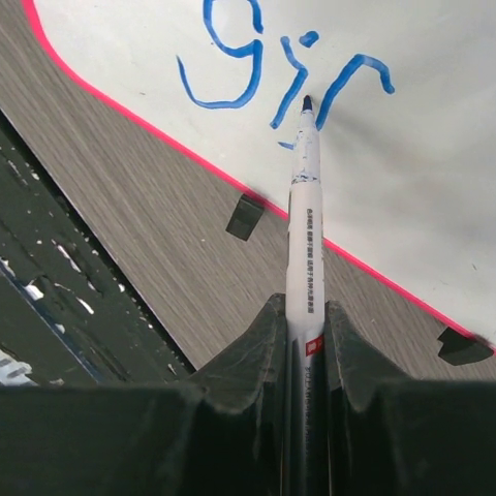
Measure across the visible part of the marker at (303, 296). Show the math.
True size ~ 1.0 cm
Edges: (285, 296), (324, 296)
Size in pixels = 324 - 285 = 39 px
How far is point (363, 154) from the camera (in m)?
0.163
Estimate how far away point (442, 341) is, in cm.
26.2
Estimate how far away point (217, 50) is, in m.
0.154
